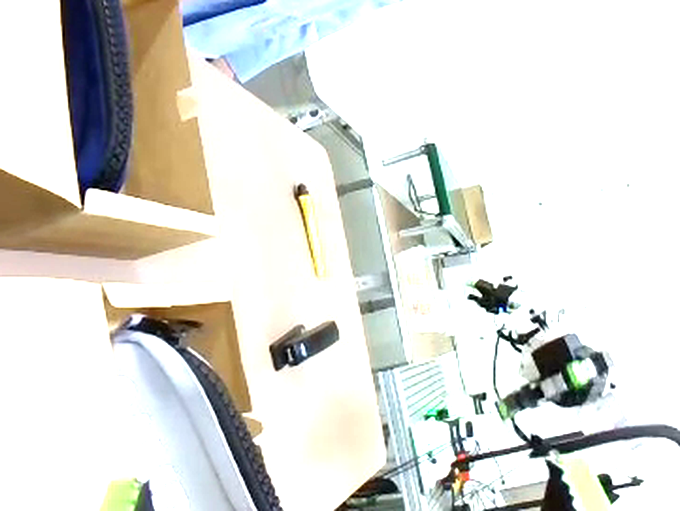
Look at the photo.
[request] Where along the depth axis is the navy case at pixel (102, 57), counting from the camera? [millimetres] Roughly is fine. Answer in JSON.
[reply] {"estimate_mm": 421}
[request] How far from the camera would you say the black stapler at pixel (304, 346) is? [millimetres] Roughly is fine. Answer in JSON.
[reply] {"estimate_mm": 849}
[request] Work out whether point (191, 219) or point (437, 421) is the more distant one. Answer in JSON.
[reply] {"estimate": "point (437, 421)"}
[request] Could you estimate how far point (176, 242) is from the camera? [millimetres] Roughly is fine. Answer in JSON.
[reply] {"estimate_mm": 529}
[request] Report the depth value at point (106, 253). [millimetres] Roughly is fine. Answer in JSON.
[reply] {"estimate_mm": 525}
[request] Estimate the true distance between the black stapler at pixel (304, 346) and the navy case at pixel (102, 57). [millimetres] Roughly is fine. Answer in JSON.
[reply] {"estimate_mm": 505}
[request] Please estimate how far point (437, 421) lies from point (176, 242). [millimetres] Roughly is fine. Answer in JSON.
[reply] {"estimate_mm": 1987}
